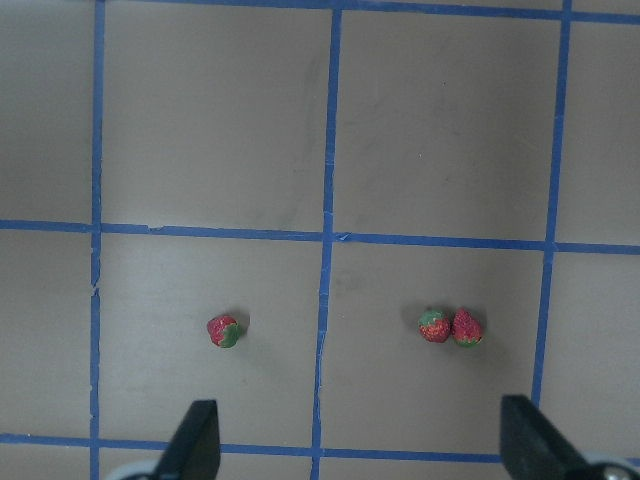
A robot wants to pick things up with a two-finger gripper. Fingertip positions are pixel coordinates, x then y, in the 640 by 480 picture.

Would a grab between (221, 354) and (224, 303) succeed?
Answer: Yes

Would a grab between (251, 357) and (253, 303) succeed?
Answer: No

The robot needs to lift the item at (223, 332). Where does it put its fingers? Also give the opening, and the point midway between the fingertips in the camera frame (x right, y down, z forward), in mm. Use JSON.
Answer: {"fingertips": [[202, 313], [246, 344]], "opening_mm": 57, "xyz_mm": [-102, 92, 492]}

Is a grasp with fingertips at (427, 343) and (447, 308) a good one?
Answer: Yes

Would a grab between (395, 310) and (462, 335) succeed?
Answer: No

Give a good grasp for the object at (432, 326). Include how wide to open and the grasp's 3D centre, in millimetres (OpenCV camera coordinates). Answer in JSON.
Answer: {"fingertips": [[413, 338], [450, 306]], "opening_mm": 52, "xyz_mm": [117, 86, 493]}

